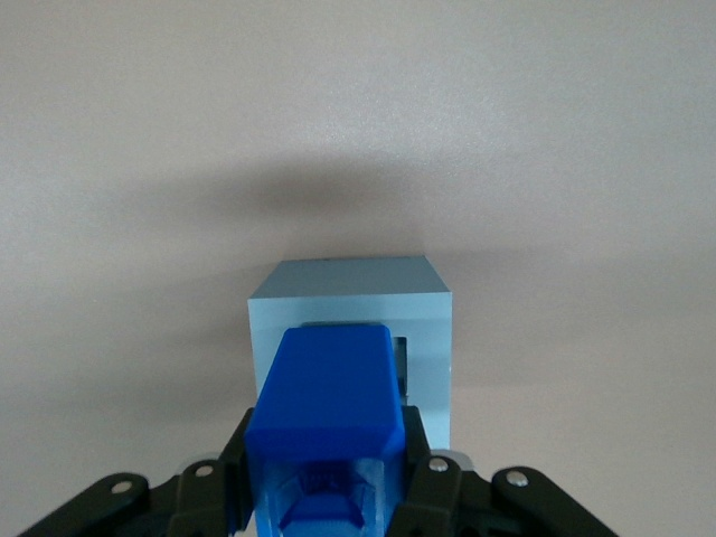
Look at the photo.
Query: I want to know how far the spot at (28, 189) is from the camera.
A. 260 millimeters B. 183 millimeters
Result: A
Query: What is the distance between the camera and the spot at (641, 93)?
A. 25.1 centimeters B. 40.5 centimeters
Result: A
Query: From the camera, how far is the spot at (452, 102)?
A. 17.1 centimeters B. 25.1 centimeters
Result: B
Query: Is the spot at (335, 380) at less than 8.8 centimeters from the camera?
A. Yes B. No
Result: B
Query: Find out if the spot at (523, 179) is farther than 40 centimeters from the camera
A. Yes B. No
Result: B
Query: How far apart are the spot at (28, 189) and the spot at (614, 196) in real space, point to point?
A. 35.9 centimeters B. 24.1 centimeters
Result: A
